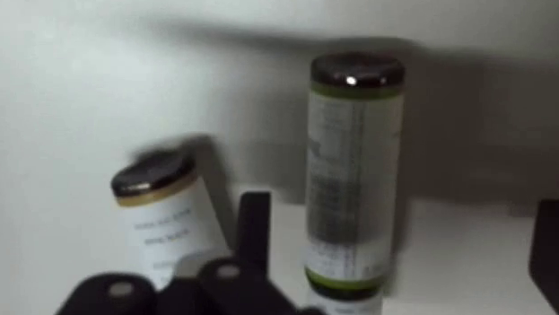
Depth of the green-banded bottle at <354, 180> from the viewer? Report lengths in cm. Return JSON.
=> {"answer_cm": 16.9}
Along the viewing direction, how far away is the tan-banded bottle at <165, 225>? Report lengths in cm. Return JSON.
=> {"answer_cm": 18.1}
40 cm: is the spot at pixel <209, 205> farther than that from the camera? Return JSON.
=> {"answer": false}
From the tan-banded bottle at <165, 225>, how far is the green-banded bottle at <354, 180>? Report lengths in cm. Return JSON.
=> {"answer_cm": 5.4}
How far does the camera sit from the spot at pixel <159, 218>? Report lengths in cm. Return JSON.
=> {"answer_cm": 18.0}
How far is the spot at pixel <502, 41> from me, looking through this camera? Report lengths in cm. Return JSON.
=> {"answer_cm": 17.5}
